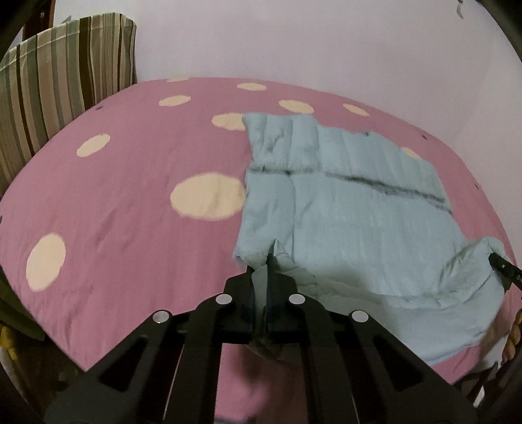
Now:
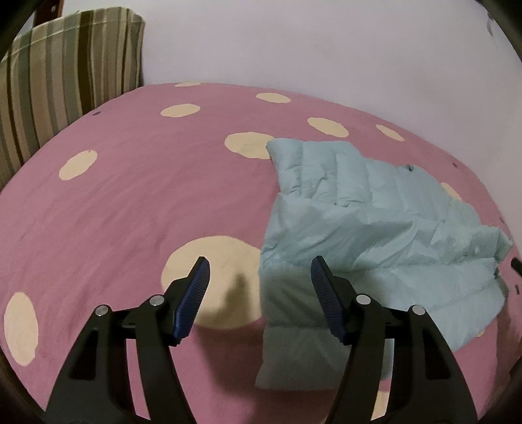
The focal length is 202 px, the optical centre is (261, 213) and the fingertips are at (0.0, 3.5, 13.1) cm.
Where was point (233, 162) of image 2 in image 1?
[218, 133]
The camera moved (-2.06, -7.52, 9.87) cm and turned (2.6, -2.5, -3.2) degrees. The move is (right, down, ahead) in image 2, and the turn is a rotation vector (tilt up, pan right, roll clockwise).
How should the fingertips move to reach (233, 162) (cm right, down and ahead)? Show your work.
In image 1: (218, 133)
Lens distortion: too large to triangulate
Depth ≈ 30.1 cm
Right of the camera ≈ -4.3 cm
Down from the camera ≈ -7.8 cm
Offset = (right, down, depth) − fingertips = (-4.3, -7.8, 30.1) − (0.0, 3.5, 13.1) = (-4.3, -11.3, 17.0) cm
If I closed now, would that point be between the fingertips? no
